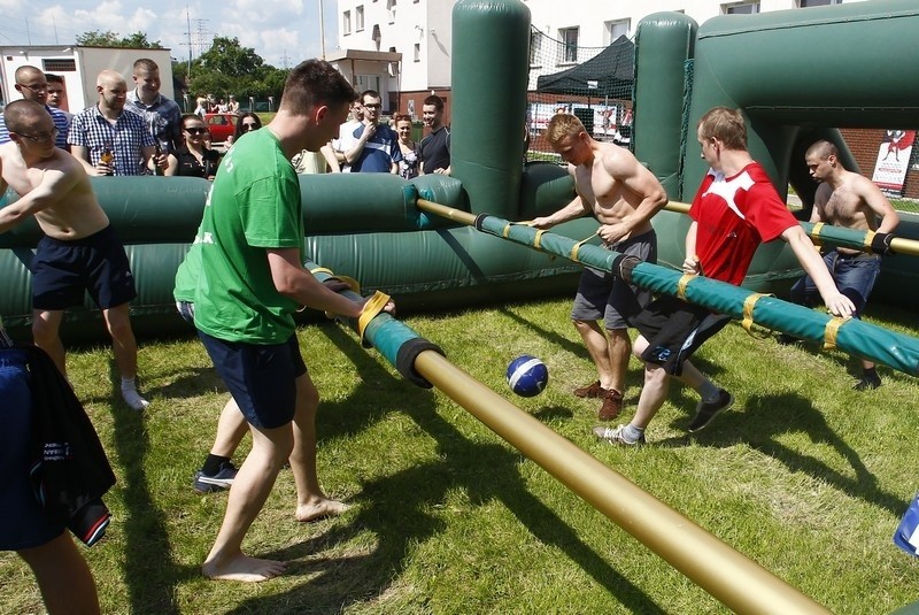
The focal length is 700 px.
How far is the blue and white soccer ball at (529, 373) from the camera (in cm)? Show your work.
Endpoints: (505, 376), (548, 376)
Physical span ≈ 20.1 cm
Span in pixels = 548 - 505 = 43 px
Distance = focal length · physical span / span in pixels = 700 · 20.1 / 43 = 327.2 cm
